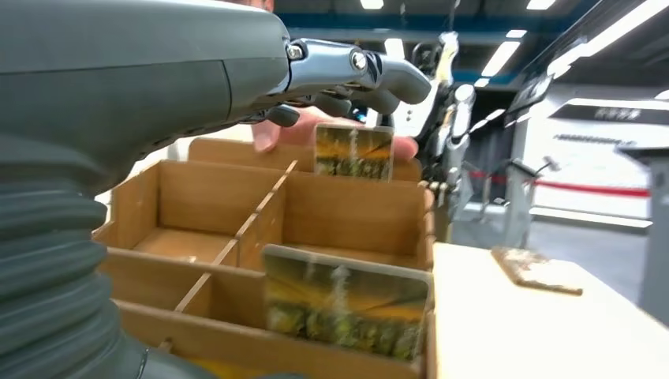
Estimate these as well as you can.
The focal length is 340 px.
<question>point (425, 121) further than 10 ft from cam
True or false?</question>
<answer>False</answer>
